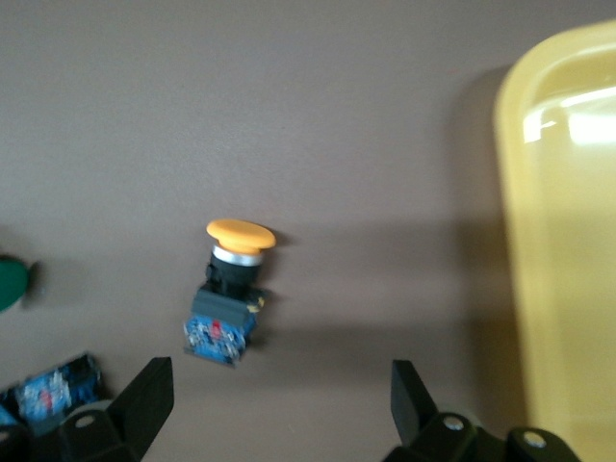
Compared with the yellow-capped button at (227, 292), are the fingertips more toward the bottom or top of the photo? The fingertips are nearer the bottom of the photo than the yellow-capped button at (227, 292).
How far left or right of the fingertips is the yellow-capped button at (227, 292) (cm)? Probably 3.6 cm left.
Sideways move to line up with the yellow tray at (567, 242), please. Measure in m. 0.157 m right.
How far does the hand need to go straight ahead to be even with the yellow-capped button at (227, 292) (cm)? Roughly 5.3 cm.
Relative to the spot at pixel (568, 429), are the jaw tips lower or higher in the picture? The jaw tips are higher in the picture.
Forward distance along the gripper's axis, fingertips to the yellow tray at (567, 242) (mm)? The yellow tray at (567, 242): 50 mm.
